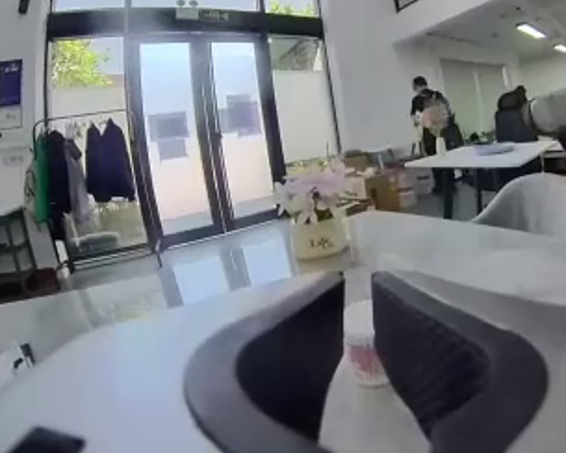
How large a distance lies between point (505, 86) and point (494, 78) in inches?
16.24

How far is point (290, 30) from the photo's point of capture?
300.4 centimetres

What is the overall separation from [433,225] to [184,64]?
322.8 centimetres

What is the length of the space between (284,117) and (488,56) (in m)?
4.692

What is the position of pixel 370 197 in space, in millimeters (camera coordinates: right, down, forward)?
(948, -290, 2979)

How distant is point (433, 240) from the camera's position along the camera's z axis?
0.530 metres

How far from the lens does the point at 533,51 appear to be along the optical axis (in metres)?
3.544

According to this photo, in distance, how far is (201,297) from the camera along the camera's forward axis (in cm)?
52.6

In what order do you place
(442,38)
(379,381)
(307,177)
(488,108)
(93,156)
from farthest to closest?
(488,108) > (442,38) > (93,156) > (307,177) > (379,381)

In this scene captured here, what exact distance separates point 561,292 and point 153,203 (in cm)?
329.0

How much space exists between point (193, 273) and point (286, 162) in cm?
297.2

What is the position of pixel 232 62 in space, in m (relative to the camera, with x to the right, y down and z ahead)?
(-0.674, -1.902, 2.973)

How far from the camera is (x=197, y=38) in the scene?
2.763 m

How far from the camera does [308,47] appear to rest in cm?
319.5

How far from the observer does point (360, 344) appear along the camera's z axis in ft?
0.845

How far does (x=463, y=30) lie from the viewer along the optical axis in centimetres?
320.8

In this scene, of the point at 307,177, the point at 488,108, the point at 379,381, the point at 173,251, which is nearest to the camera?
the point at 379,381

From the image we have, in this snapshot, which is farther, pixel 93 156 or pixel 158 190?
pixel 158 190

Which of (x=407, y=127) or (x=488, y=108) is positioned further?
(x=488, y=108)

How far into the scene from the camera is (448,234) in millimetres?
535

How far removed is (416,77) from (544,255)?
4.401m

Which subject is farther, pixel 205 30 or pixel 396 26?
pixel 396 26

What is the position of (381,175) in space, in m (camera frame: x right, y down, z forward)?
(1.092, -0.540, 2.967)
